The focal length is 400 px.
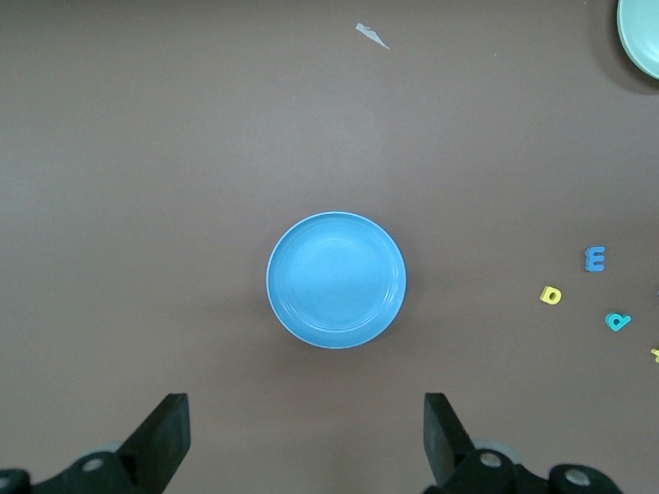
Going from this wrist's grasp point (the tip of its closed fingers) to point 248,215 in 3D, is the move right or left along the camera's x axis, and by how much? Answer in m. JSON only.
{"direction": "left", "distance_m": 0.111}

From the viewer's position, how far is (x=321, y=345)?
22.58 inches

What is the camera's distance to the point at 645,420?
2.022 ft

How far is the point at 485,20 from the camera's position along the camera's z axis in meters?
0.546

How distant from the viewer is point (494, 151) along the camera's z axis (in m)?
0.568

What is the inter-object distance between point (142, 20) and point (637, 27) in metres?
0.671

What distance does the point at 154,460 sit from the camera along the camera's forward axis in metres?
0.123

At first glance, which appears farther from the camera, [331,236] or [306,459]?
[306,459]

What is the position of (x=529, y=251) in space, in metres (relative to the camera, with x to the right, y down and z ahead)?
(0.291, 0.000, 0.586)

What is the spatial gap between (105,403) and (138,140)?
0.404 metres

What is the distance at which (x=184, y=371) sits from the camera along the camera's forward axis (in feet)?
1.987

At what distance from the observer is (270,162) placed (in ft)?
1.869

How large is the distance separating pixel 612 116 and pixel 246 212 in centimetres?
54.0

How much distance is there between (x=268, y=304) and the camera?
594mm

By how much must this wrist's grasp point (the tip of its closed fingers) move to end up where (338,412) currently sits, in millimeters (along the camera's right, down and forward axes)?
(19, 186, 449)

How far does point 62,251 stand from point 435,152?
563 mm

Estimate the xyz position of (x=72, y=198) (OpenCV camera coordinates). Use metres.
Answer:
(-0.378, -0.078, 0.575)

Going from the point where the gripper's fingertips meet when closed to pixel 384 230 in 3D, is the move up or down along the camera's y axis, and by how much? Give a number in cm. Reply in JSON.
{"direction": "up", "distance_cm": 9.4}

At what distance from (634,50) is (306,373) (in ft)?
2.100

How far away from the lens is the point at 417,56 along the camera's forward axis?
55.2cm

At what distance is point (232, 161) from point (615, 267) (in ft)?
1.918

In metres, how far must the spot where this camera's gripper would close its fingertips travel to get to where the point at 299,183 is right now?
0.441

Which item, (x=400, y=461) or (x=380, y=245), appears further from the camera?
(x=400, y=461)

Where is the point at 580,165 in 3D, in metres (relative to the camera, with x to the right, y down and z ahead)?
(0.357, -0.125, 0.571)

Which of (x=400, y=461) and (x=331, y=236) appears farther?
(x=400, y=461)
